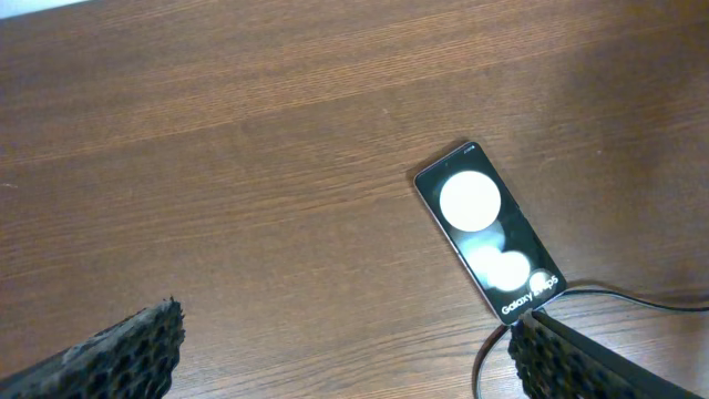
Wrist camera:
depth at the spot at (89, 382): 6.3 centimetres
the spot at (67, 33)–the spot at (494, 113) distance: 42.9 centimetres
3D distance between the spot at (472, 242) and the spot at (622, 136): 17.8 centimetres
true distance the spot at (89, 382) to the spot at (126, 28): 39.6 centimetres
camera depth of the spot at (472, 242): 33.4 centimetres
